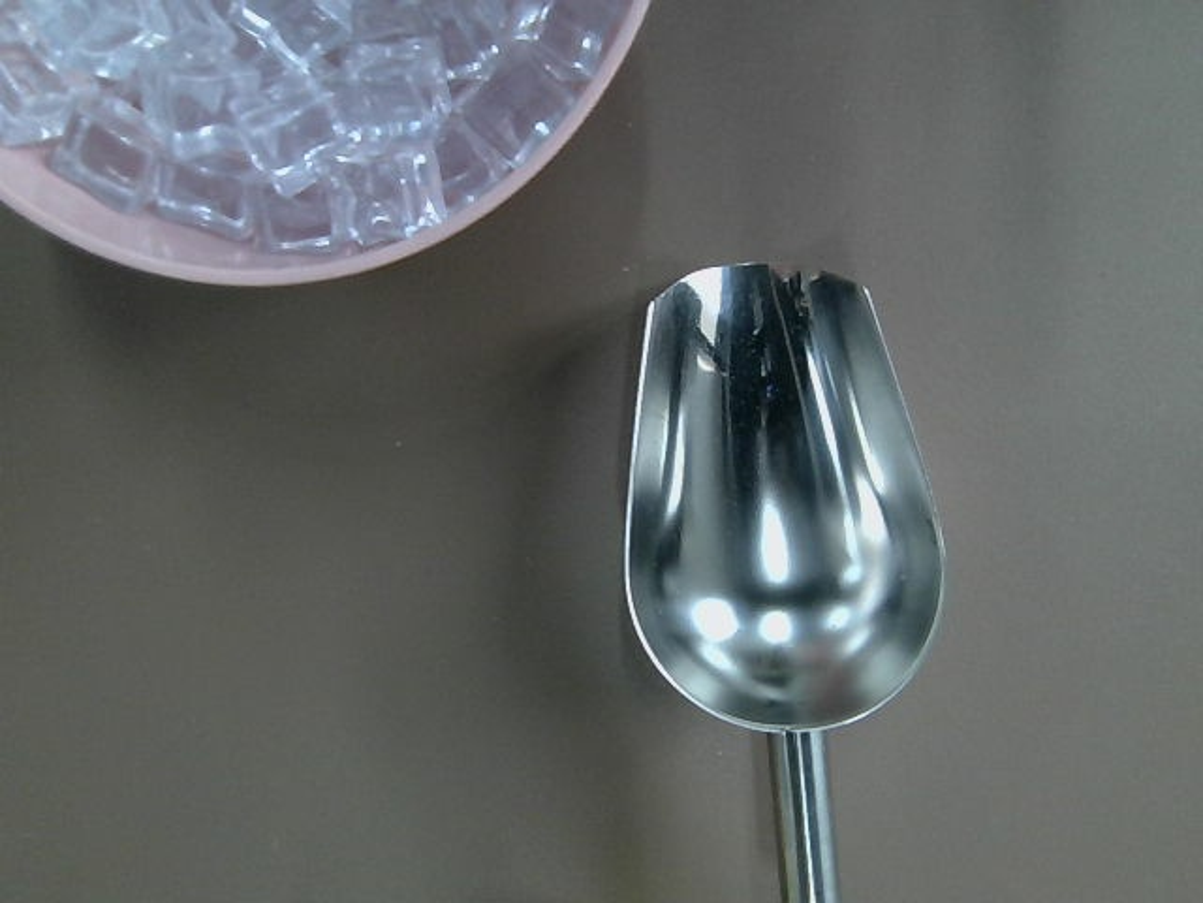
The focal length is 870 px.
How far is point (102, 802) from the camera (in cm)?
32.4
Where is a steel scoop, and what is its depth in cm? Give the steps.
Position in the image: (782, 525)
Endpoints: (624, 583), (944, 583)
Span in the image = 944 - 624 = 320 px
Physical span ≈ 9.8 cm
Distance = focal length × physical span / span in the image = 870 × 9.8 / 320 = 26.6 cm
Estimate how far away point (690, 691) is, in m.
0.265
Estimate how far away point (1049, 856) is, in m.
0.317
